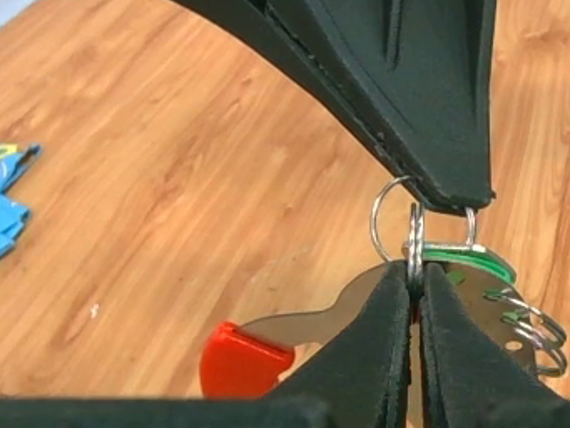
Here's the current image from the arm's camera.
From the viewpoint of this photo, pixel (176, 335) is 47.7cm away.
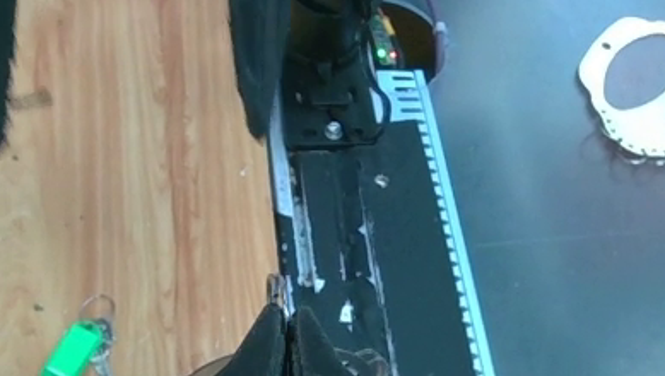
From the viewpoint of this photo, pixel (459, 347) is 48.5cm away.
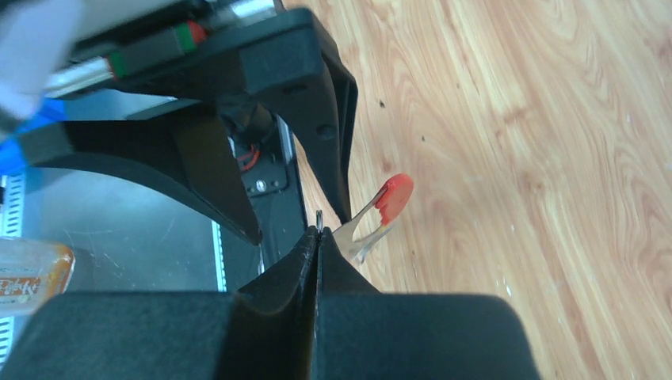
From the viewpoint of this photo, pixel (314, 32) is 9.0cm away.
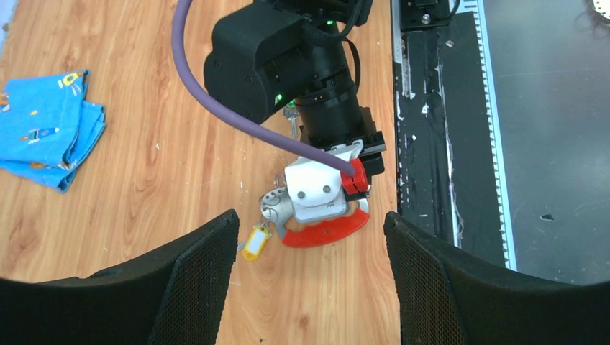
From the viewpoint of this photo, pixel (373, 272) is 38.3cm away.
